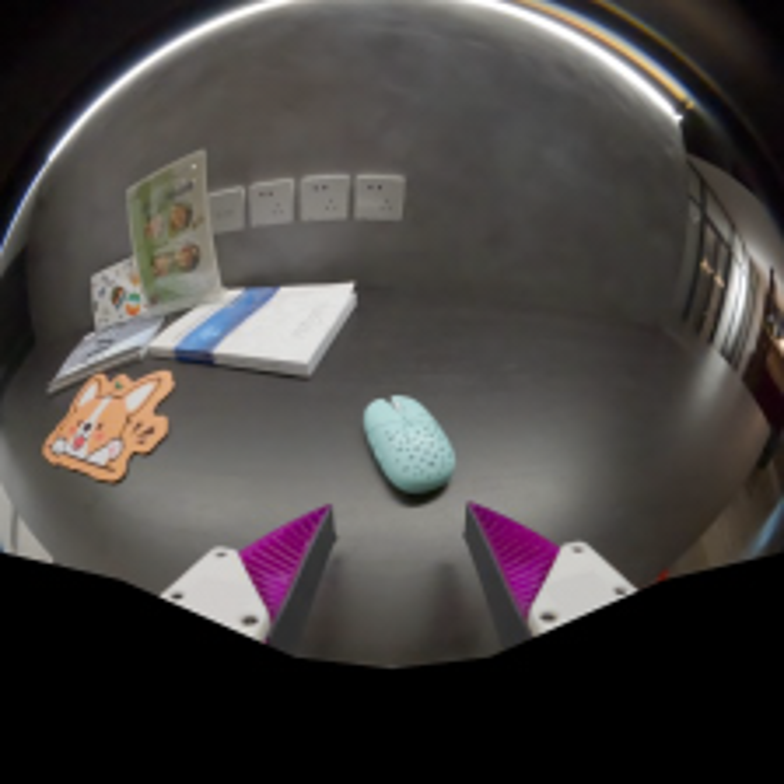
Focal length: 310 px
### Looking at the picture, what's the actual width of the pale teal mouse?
approximately 5.5 centimetres

